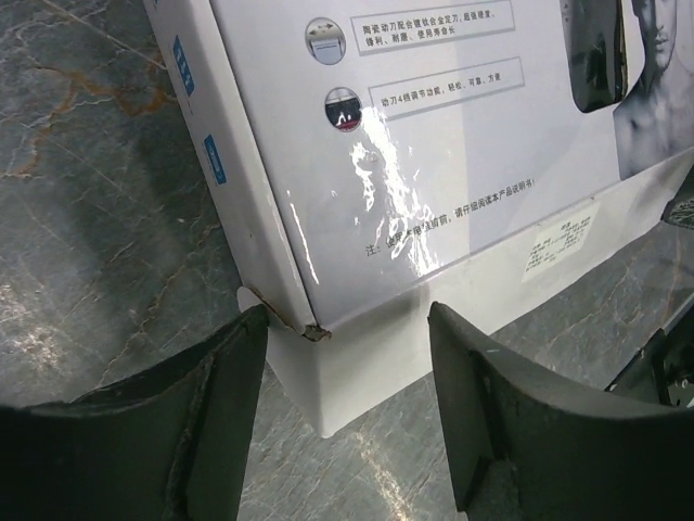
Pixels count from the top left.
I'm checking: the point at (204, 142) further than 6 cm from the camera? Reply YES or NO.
YES
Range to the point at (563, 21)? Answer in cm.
17.6 cm
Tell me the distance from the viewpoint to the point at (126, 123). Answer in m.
0.155 m
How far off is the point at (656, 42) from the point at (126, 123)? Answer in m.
0.251 m
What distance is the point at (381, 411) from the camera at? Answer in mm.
223 mm
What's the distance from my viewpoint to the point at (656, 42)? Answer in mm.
213 mm
